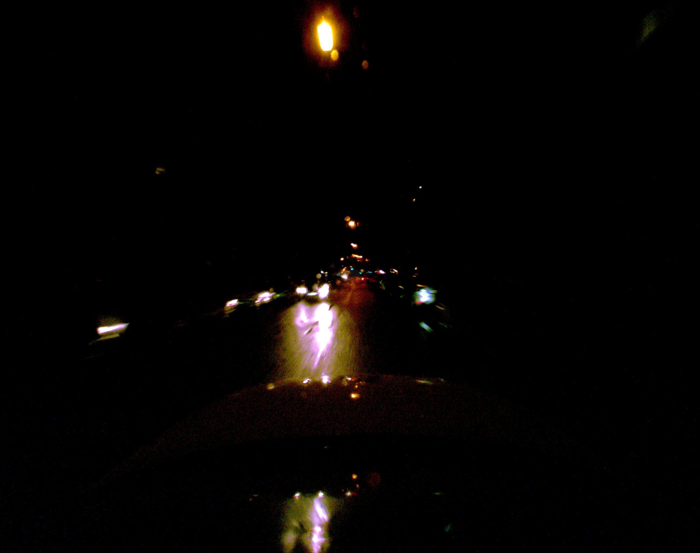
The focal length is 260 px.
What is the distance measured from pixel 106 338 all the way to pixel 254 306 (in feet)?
26.1

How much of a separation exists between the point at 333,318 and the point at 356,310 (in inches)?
83.5

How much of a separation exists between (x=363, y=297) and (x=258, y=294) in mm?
8198

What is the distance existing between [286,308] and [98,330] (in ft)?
24.5

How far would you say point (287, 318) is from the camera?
9.45 m

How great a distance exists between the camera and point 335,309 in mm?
12051

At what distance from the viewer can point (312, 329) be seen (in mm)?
7498

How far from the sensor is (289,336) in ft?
21.9

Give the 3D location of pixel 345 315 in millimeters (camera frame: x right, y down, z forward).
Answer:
(-364, 1585, 10417)

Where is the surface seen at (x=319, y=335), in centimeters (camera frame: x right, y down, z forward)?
(-90, 154, 673)

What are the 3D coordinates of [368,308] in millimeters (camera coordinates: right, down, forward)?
(632, 1558, 12358)

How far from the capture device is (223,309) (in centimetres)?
1007

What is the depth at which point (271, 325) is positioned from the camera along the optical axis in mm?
8026

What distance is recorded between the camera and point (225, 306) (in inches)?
406

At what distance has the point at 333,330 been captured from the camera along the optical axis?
738 cm

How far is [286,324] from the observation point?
8.28m

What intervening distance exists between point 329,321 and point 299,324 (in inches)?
52.8
